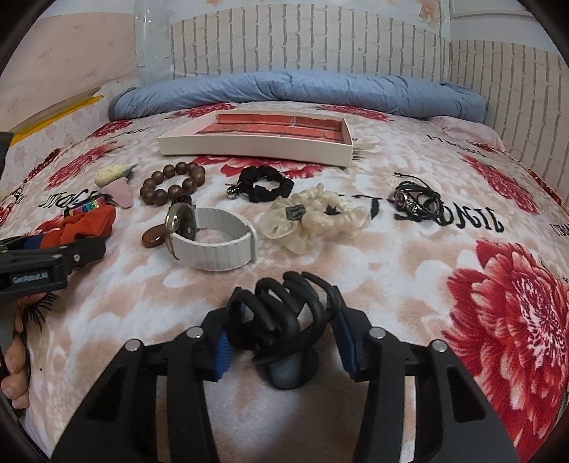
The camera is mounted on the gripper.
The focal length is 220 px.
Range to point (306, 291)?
Roughly 92 millimetres
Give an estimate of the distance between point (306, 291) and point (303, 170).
Roughly 226 millimetres
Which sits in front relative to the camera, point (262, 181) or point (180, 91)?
Point (262, 181)
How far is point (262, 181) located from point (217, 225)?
Roughly 99 millimetres
